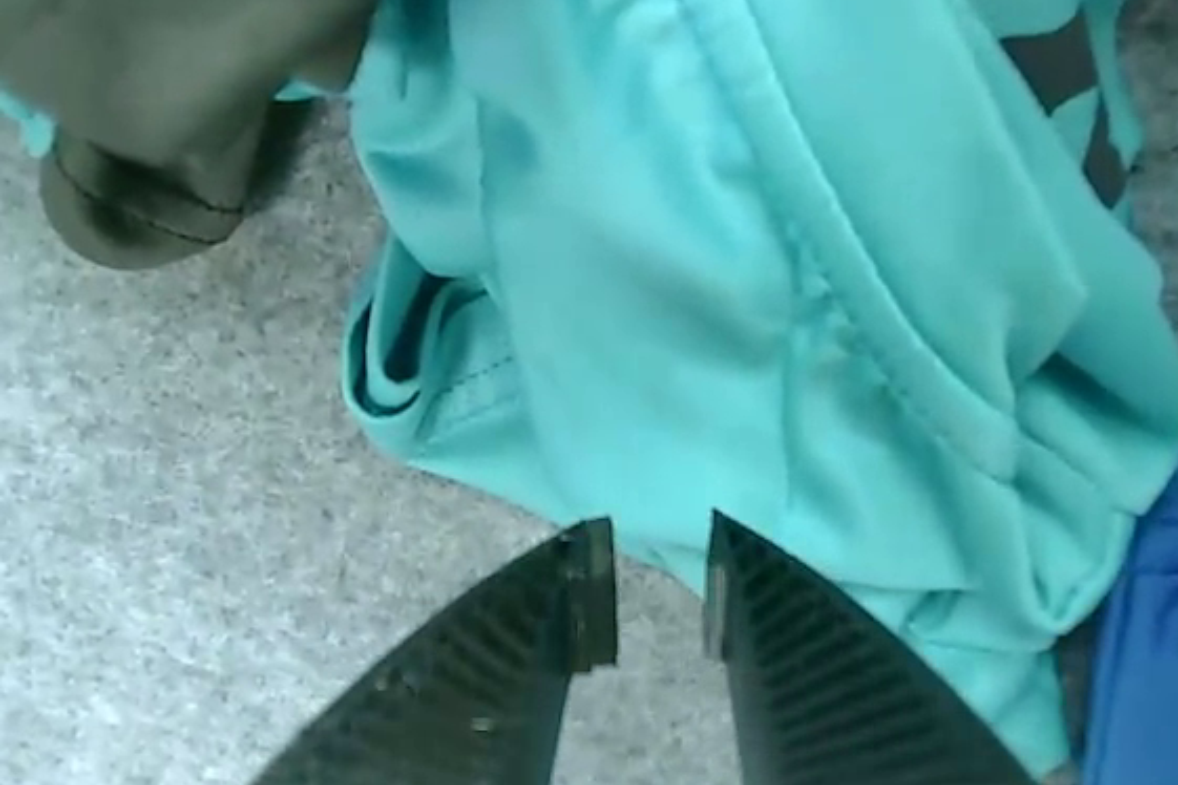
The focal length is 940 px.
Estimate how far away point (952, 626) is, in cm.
14.8
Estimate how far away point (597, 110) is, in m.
0.11
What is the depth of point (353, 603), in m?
0.18
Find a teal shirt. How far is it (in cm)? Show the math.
Location: (752, 244)
Edges: (378, 260), (1171, 331)
Span in the image = √((1171 − 378)² + (331 − 260)²) = 796 px
Actual span ≈ 11.0 cm
Depth = focal length × actual span ÷ span in the image = 940 × 11.0 ÷ 796 = 13.0 cm
